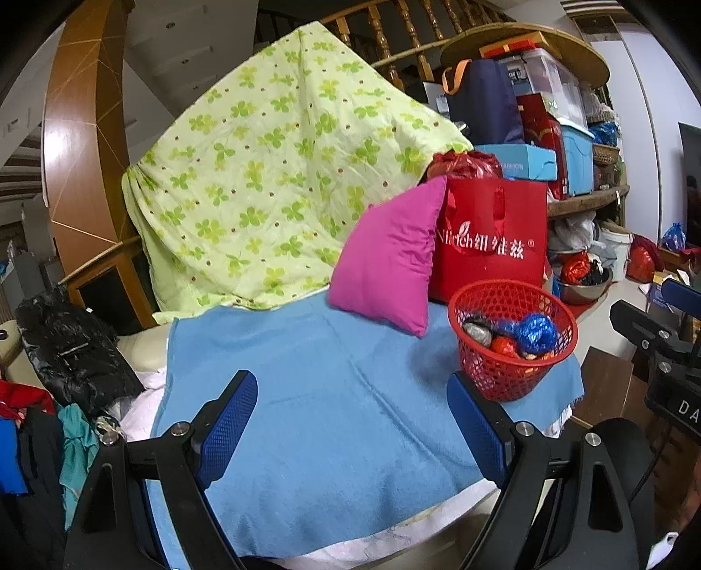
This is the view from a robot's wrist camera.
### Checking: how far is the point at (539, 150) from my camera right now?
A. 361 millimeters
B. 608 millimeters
B.

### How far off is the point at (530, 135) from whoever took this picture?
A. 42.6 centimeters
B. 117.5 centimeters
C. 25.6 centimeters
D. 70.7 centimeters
D.

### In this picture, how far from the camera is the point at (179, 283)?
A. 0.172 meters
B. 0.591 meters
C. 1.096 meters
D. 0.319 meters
C.

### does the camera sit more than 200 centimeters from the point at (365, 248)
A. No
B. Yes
A.

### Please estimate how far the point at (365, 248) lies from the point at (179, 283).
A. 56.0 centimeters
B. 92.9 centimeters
B.

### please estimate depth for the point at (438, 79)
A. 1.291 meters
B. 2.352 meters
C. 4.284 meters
A.

